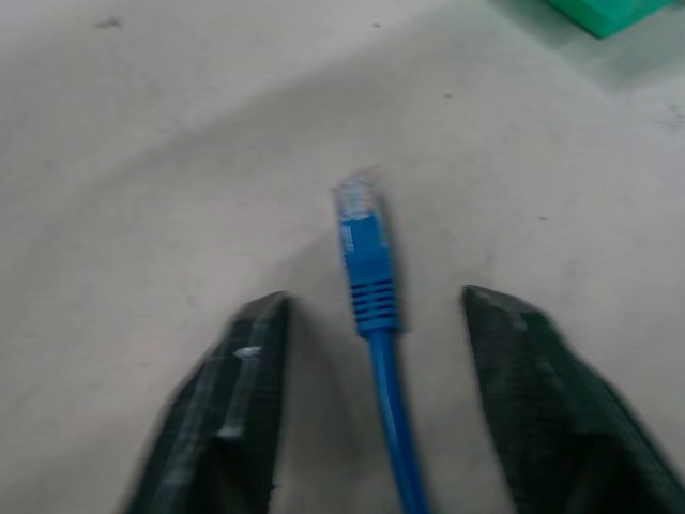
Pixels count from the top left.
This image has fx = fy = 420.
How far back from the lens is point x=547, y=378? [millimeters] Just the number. 67
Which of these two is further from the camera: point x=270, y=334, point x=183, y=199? point x=183, y=199
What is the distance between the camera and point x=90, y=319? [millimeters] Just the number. 107
